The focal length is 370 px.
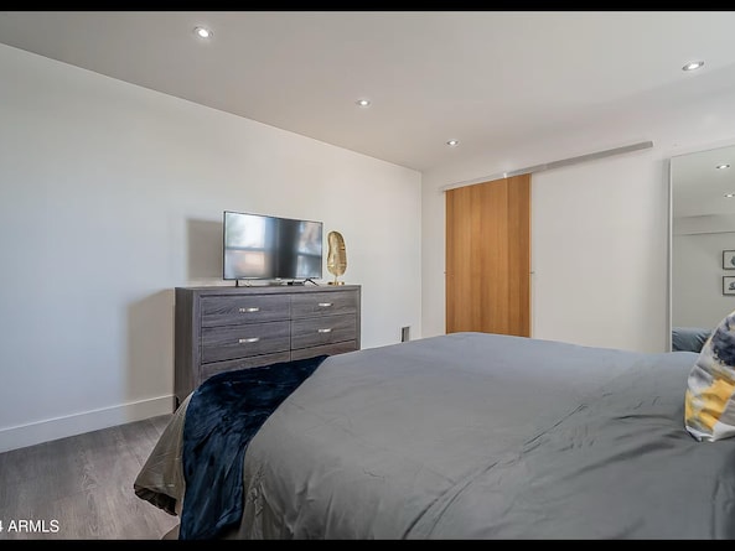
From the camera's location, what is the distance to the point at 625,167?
342 centimetres

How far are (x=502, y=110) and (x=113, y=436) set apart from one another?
152 inches

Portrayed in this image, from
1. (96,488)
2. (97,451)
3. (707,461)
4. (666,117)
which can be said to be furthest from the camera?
(666,117)

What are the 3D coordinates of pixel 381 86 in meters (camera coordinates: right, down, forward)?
(0.10, -1.40, 2.74)

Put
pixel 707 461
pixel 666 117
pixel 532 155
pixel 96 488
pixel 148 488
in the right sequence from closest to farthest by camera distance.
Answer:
1. pixel 707 461
2. pixel 148 488
3. pixel 96 488
4. pixel 666 117
5. pixel 532 155

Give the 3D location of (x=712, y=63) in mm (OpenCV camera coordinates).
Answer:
(2279, -1402, 2474)

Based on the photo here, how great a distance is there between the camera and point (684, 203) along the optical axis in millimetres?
3100

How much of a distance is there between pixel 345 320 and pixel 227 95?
84.1 inches

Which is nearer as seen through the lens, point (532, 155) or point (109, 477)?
point (109, 477)

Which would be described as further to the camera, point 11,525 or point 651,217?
point 651,217

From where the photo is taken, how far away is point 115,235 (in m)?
2.71

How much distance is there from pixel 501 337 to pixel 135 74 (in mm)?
3144

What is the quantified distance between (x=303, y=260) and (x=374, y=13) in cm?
206

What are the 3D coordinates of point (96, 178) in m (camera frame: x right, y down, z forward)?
(-1.95, -0.69, 2.64)

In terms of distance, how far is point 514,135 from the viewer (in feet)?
12.4

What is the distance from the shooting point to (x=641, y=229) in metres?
3.32

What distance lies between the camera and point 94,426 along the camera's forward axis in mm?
2607

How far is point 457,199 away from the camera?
15.3 feet

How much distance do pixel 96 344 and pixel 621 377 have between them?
10.4ft

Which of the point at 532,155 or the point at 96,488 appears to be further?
the point at 532,155

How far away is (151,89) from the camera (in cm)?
287

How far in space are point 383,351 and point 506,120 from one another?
8.43ft

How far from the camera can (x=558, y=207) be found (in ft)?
12.6
